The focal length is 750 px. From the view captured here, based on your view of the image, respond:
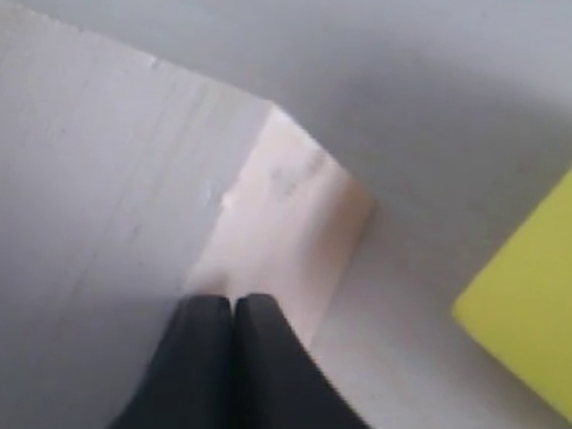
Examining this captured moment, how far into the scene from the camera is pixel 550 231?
124 mm

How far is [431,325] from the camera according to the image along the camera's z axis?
0.186 metres

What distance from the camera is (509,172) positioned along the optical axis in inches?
7.37

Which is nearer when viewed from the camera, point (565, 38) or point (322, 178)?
point (322, 178)

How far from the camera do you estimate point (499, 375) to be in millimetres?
180

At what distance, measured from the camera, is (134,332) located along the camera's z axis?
0.395 feet

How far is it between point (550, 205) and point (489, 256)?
0.201 ft

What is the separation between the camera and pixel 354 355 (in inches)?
7.50

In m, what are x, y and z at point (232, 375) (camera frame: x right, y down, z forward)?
(-0.007, 0.021, 0.102)

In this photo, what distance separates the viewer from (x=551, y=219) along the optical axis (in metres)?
0.125

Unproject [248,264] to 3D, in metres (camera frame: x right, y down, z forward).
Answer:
(-0.007, 0.009, 0.136)

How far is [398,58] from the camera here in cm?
20.1

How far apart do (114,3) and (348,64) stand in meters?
0.082

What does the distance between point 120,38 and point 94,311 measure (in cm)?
13.1

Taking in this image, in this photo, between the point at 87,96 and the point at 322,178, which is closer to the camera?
the point at 87,96

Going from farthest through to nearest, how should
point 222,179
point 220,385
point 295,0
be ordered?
point 295,0
point 222,179
point 220,385
